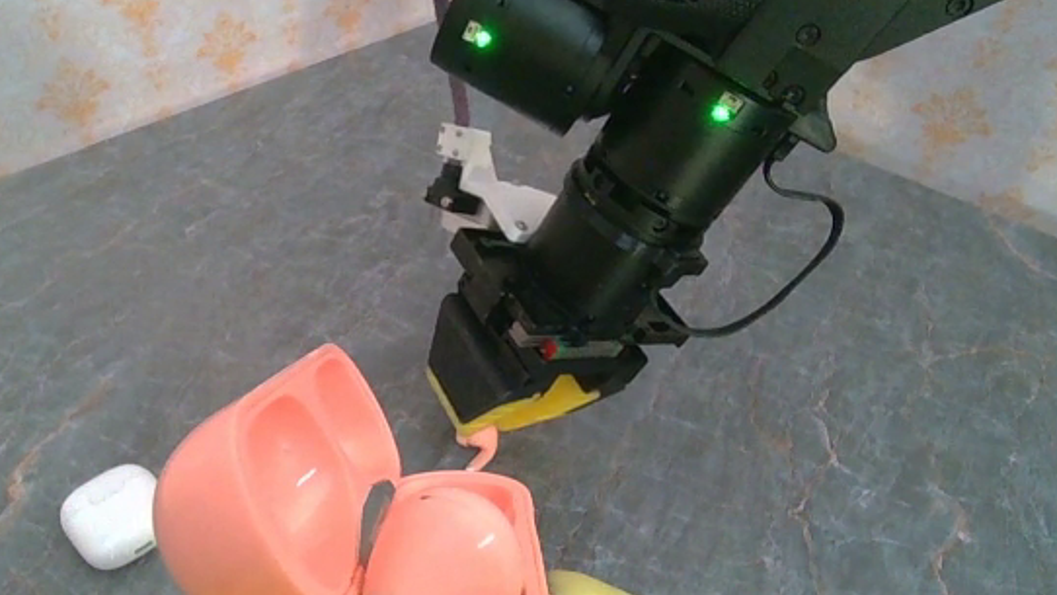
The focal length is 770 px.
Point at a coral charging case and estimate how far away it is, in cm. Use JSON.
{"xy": [264, 490], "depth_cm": 6.8}
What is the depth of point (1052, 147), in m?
0.594
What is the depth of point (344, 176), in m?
0.590
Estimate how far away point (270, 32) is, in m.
0.698
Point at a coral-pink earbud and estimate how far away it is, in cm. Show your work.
Pixel: (445, 574)
Edges: (365, 576), (523, 576)
Span in the image = 523 - 365 = 158 px
Actual span ~ 1.5 cm
Distance from the camera = focal length * actual span / span in the image = 770 * 1.5 / 158 = 7.3 cm
